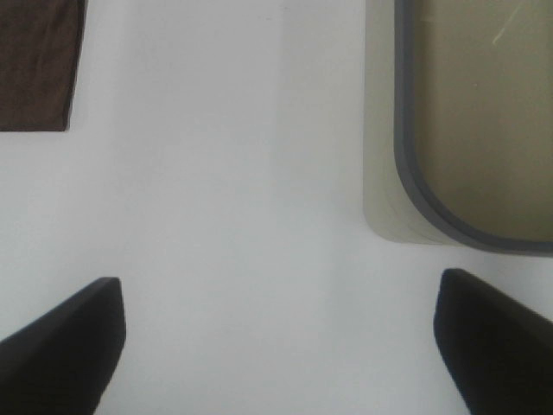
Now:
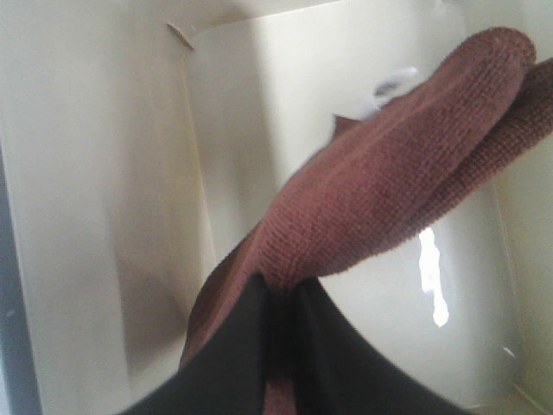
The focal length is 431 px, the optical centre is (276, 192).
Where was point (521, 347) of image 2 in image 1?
out of view
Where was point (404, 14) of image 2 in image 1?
out of view
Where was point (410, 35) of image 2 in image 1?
out of view
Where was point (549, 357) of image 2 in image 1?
out of view
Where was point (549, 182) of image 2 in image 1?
out of view
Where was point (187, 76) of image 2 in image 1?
out of view
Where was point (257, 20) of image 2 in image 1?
out of view
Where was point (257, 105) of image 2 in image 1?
out of view
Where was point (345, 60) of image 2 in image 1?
out of view
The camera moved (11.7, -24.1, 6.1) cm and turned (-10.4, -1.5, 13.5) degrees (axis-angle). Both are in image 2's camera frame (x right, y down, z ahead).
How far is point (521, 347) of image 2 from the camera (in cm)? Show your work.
Same point in image 1: out of view, so can't triangulate
Depth ≈ 30.9 cm
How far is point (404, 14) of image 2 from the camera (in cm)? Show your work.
Same point in image 1: out of view, so can't triangulate
Depth ≈ 31.9 cm
